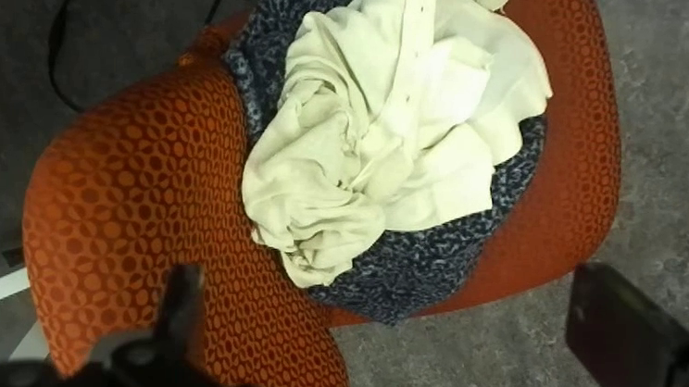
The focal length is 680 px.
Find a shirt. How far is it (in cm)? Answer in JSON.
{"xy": [388, 124], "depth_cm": 69.4}
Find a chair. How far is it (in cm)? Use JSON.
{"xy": [120, 206], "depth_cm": 51.3}
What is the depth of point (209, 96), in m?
0.63
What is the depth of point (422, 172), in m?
0.74
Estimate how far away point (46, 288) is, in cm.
51.9
